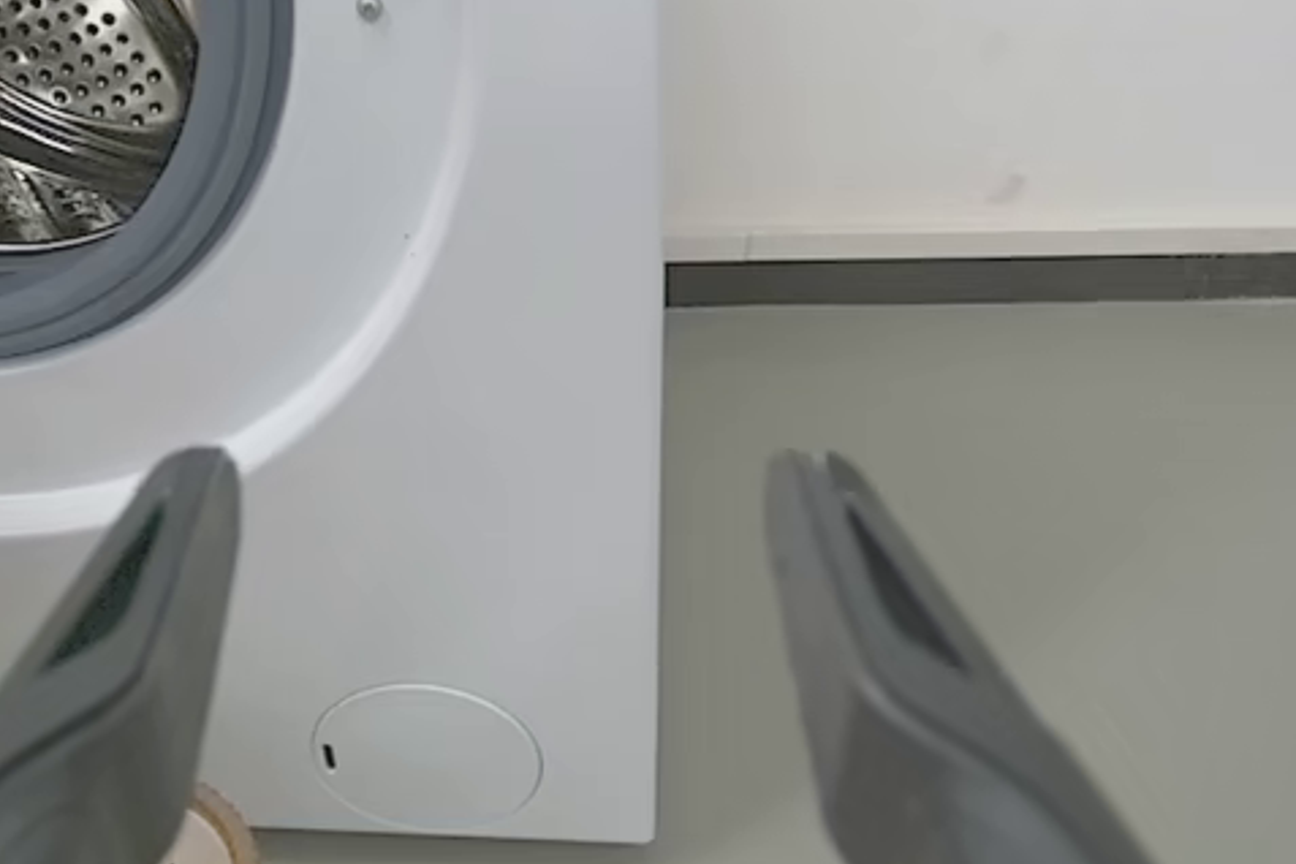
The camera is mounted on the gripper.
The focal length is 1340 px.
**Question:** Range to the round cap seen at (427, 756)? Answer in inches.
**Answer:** 26.0 in.

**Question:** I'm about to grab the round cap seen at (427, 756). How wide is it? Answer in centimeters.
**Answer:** 11.2 cm.

